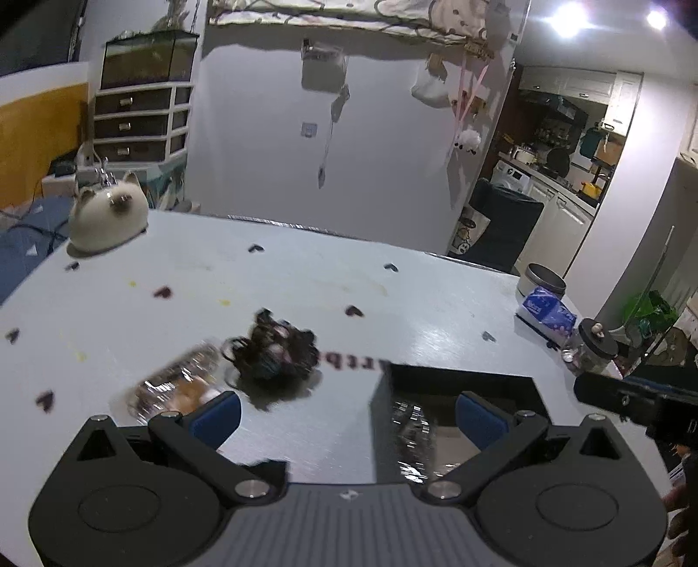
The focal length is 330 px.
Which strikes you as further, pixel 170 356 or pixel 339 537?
pixel 170 356

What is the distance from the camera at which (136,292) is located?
1.367 ft

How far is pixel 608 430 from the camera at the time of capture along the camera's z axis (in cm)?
6.9

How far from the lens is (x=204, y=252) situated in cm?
53.3

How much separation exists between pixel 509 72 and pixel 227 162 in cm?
115.7

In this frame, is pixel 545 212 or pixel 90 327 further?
pixel 545 212

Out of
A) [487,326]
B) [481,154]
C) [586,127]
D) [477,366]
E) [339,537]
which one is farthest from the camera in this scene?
[586,127]

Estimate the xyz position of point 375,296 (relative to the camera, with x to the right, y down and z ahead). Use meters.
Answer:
(0.045, -0.036, 0.538)

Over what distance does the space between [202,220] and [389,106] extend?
806mm

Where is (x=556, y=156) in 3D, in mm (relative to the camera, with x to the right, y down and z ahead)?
(1975, -1536, 2334)

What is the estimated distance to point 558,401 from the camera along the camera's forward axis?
43.4 centimetres

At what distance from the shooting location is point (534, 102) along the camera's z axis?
2.200 m

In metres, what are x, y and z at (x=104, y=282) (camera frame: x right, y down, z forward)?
(-0.391, -0.058, 0.414)

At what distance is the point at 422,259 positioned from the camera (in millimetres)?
683

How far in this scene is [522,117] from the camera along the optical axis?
2572 mm

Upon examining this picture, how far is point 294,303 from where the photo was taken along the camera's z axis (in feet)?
1.572

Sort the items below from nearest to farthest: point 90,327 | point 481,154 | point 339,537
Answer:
1. point 339,537
2. point 90,327
3. point 481,154

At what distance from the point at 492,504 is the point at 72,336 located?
0.484 metres

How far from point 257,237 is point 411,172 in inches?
31.56

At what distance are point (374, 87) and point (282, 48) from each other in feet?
1.197

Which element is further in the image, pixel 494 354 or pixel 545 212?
pixel 545 212

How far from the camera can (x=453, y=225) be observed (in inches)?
51.23

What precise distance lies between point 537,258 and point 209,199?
2.268m
